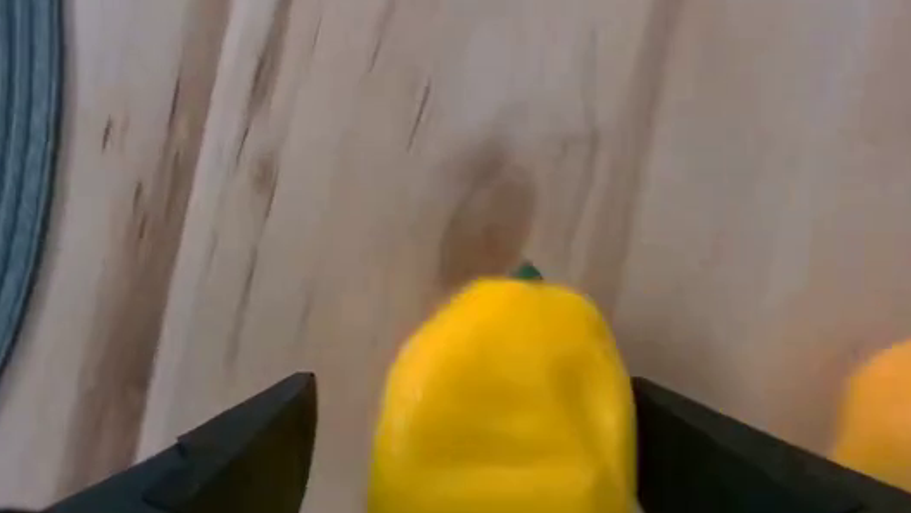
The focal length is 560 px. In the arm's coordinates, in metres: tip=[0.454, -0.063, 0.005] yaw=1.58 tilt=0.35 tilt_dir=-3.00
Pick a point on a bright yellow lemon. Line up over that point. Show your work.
Bright yellow lemon: at (504, 443)
Spot straight below the gripper: (478, 403)
Error right in the picture ≈ 0.003 m
Error up in the picture ≈ -0.003 m
Picture right, in the arm's axes = (cos(yaw), sin(yaw)) = (cos(1.58), sin(1.58)) = (-0.009, 1.000)
Picture up, in the arm's axes = (-sin(yaw), cos(yaw)) = (-1.000, -0.009)
Move = error right × picture right + error up × picture up = 0.003 × (-0.009, 1.000) + (-0.003) × (-1.000, -0.009) = (0.003, 0.003) m
Goal = tip + move = (0.454, -0.063) + (0.003, 0.003) = (0.457, -0.060) m
Distance to move = √(0.003² + 0.003²) = 0.004 m
Already lined up (within 0.02 m)? 0.004 < 0.02, so yes
